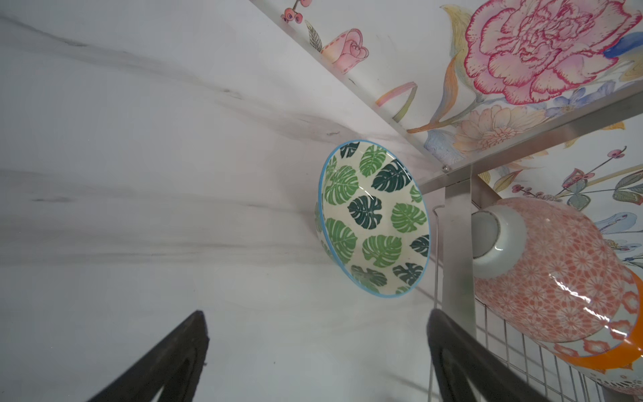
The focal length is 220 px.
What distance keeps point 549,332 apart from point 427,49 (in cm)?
30.8

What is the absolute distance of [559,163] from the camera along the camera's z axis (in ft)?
1.165

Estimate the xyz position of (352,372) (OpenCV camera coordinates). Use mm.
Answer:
(28, 138, 188)

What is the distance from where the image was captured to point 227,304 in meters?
0.157

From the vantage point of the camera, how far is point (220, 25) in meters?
0.229

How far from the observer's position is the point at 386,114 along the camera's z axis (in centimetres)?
36.3

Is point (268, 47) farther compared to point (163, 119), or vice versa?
point (268, 47)

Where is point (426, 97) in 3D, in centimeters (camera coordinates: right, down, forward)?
(15.9, -13.6, 33.4)

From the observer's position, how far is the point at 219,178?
7.10 inches

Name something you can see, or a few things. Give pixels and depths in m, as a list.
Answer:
- green leaf bowl (375, 223): 0.236 m

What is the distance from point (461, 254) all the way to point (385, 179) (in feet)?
0.319

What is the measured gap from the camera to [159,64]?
0.185m

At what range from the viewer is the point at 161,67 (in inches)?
7.27

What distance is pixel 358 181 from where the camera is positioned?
232 mm

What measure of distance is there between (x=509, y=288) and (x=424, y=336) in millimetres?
97

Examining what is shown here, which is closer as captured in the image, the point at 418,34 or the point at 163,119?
the point at 163,119

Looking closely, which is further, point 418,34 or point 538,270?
point 418,34

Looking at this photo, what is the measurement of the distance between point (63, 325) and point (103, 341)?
20 millimetres
